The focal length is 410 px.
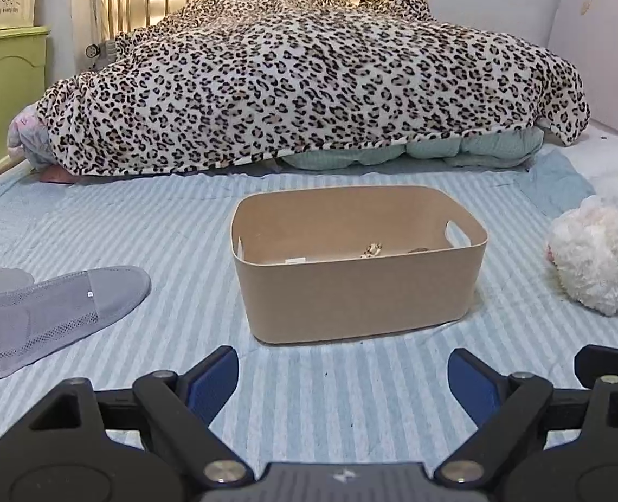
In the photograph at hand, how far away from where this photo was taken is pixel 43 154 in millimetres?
939

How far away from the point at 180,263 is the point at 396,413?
0.40 meters

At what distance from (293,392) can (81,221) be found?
24.11 inches

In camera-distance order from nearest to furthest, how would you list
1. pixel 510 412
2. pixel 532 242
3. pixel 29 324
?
pixel 510 412 < pixel 29 324 < pixel 532 242

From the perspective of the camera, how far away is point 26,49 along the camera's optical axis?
109.1cm

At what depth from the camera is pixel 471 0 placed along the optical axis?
1.29 meters

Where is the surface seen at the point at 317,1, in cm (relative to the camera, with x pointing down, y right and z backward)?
(-110.0, 1.5, -154.7)

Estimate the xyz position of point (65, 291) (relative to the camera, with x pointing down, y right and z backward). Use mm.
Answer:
(59, -367, -528)

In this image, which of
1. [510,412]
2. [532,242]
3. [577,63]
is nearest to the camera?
[510,412]

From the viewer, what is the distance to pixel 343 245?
620mm

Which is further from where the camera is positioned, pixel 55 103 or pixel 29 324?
pixel 55 103

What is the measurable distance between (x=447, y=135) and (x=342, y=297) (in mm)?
633

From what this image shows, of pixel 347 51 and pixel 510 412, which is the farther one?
pixel 347 51

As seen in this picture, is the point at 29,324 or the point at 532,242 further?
the point at 532,242

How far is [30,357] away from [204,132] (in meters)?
0.63

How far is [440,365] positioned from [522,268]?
263mm

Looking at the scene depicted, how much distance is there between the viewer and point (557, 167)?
0.86 meters

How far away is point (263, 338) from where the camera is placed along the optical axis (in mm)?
459

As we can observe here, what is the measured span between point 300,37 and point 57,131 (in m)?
0.66

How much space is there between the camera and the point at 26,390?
0.38m

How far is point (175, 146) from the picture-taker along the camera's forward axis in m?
0.90

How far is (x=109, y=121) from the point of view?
88.2cm

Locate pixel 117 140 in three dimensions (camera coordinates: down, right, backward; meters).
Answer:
(-0.270, -0.477, -0.894)
